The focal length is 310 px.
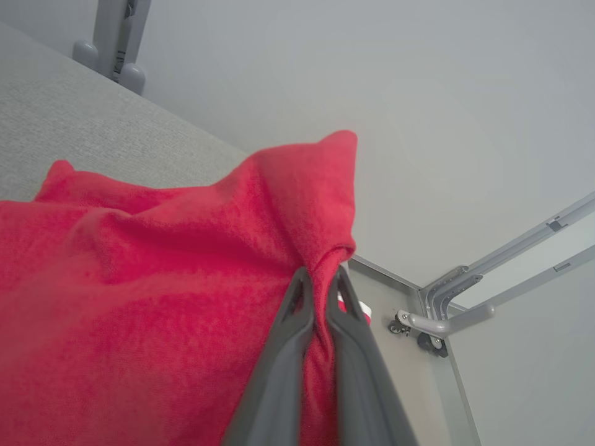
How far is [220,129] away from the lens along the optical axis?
0.634 metres

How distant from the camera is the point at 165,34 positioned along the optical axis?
0.532m

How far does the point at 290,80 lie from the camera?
0.563 m

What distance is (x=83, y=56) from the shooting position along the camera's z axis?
1.824 ft

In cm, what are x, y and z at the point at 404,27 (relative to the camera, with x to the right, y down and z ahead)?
(17.1, -31.1, 49.7)

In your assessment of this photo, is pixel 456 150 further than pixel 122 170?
Yes

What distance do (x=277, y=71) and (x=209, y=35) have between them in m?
0.120

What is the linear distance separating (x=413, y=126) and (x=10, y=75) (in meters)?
0.580

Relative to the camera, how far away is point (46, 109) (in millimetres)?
273

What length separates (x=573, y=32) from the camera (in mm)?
474

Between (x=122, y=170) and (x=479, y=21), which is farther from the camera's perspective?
(x=479, y=21)

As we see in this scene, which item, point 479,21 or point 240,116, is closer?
point 479,21

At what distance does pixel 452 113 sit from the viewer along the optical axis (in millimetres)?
580

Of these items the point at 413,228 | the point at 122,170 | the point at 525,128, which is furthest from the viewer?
the point at 413,228

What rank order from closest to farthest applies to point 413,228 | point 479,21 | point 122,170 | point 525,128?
point 122,170, point 479,21, point 525,128, point 413,228

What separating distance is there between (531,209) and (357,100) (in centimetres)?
52.1

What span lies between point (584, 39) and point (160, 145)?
2.198 ft

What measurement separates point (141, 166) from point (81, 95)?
0.320 ft

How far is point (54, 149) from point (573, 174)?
896mm

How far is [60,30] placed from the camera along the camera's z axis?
1.727ft

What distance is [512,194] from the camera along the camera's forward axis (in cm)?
69.0

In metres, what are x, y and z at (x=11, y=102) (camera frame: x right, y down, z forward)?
(-0.227, -0.096, 0.255)

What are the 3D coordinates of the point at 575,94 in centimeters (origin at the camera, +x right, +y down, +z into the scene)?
(51.1, -23.9, 53.5)
